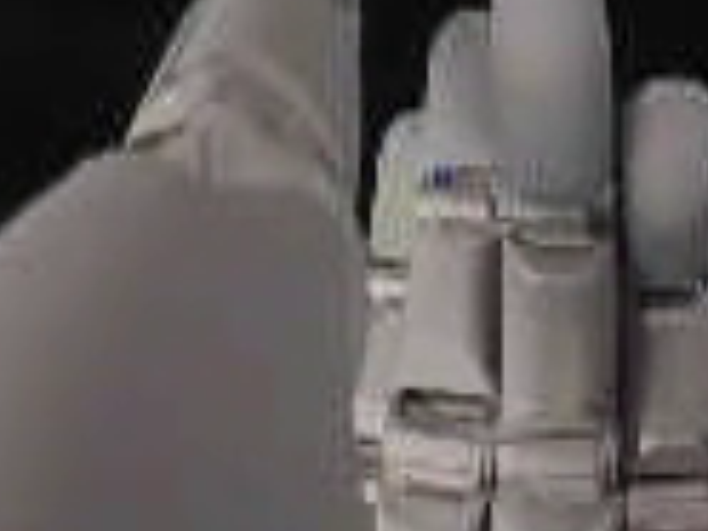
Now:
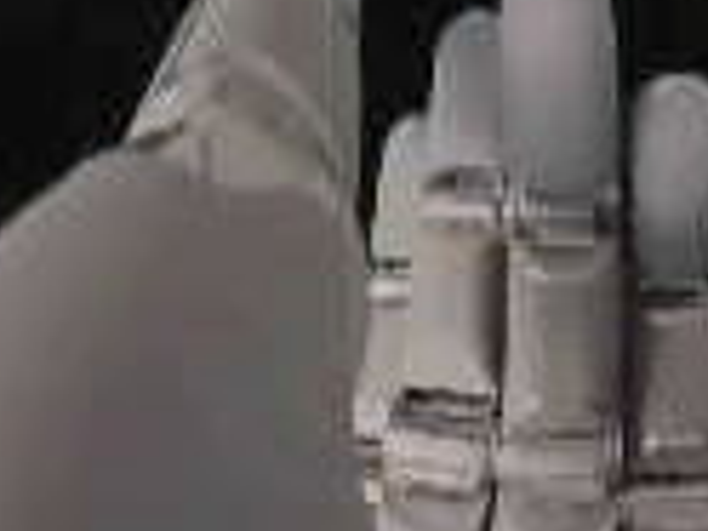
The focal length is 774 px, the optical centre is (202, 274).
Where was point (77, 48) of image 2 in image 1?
[99, 61]
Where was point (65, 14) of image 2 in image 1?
[87, 27]
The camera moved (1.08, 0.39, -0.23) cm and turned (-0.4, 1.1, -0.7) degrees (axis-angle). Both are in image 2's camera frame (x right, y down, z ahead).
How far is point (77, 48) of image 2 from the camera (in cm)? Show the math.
Match in image 1: (99, 61)
Lens distortion: too large to triangulate
Depth ≈ 78.0 cm
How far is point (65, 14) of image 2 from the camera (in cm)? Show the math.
Match in image 1: (87, 27)
Lens distortion: too large to triangulate
Depth ≈ 79.5 cm
